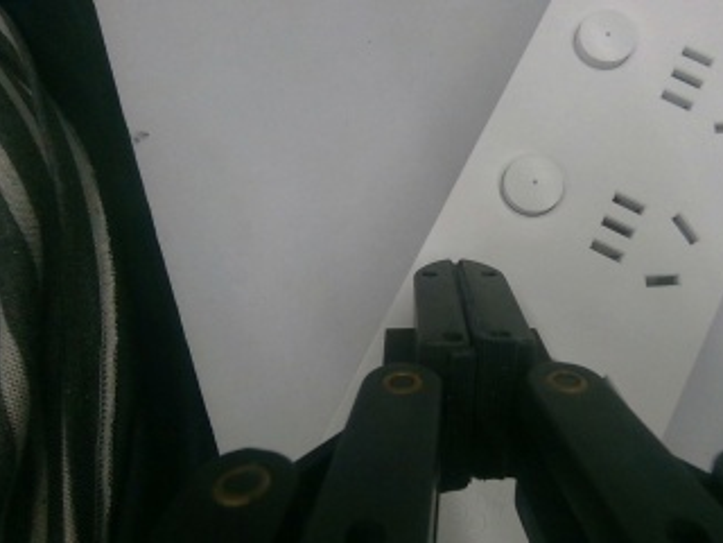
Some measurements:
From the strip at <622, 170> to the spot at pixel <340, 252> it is 8.0 cm.
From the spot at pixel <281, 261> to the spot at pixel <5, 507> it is 11.4 cm.
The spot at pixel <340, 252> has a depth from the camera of 14.9 cm.
